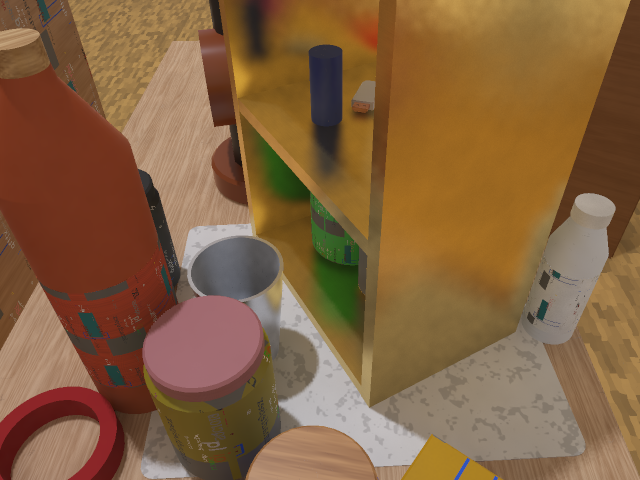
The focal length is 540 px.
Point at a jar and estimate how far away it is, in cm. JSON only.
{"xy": [213, 384], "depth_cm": 34.3}
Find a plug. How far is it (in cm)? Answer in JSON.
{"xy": [364, 97], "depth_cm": 48.3}
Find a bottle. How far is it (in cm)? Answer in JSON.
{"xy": [80, 219], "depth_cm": 32.9}
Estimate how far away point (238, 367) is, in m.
0.35
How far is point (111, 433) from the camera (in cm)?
43.2
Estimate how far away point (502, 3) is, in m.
0.27
